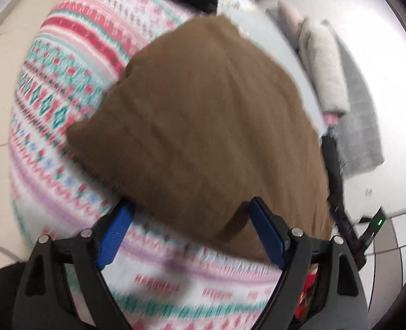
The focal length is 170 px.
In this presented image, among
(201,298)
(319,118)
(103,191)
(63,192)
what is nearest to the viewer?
(63,192)

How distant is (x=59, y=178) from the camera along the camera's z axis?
76mm

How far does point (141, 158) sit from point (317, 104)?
140.1cm

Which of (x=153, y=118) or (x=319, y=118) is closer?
(x=153, y=118)

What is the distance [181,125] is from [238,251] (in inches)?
5.10

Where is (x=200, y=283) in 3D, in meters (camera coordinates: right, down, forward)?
(0.000, 0.122, 0.138)

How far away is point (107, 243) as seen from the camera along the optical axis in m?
0.065

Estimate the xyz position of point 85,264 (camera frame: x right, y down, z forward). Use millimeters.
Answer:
(-45, 40, 44)

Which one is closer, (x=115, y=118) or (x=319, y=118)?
(x=115, y=118)

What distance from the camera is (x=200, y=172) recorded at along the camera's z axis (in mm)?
114

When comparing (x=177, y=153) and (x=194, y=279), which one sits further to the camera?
(x=194, y=279)

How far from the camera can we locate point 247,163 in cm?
14.5

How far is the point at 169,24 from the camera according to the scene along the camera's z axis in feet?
0.561

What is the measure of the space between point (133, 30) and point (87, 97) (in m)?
0.109

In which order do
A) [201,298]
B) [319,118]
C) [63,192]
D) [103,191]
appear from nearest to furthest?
[63,192] < [103,191] < [201,298] < [319,118]

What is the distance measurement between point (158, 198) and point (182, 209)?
0.018 metres

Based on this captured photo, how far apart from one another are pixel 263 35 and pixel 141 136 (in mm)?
751

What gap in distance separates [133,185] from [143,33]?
17.4cm

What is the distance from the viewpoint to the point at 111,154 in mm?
85

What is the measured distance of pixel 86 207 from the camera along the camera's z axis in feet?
0.286

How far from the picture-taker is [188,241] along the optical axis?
139 mm

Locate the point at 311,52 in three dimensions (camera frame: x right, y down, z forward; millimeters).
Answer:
(951, -922, 929)

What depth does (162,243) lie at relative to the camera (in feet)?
0.402
